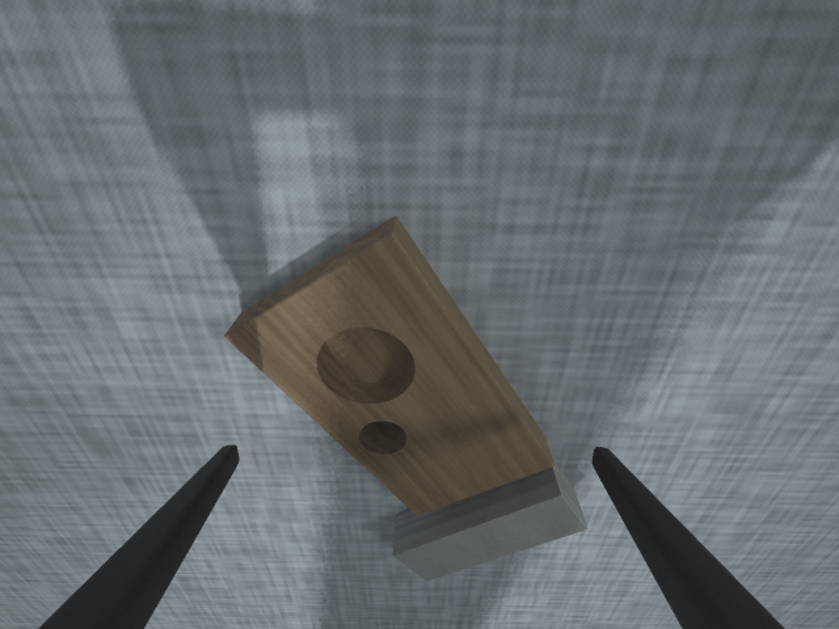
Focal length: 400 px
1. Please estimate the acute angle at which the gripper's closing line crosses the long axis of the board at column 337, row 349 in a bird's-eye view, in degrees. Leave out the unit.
57
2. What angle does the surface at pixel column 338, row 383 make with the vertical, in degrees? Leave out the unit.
0
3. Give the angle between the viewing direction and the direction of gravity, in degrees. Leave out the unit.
32
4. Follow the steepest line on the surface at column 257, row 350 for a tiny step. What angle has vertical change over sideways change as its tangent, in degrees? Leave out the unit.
0
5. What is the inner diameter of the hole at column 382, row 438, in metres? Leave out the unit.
0.018
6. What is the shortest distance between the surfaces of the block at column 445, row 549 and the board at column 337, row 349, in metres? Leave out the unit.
0.010
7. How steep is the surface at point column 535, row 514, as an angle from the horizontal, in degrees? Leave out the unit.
1
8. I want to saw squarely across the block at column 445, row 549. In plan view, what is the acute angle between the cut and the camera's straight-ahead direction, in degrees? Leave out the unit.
34
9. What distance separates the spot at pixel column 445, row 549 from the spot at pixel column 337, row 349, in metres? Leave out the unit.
0.106
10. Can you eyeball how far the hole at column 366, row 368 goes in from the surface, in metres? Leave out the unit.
0.011
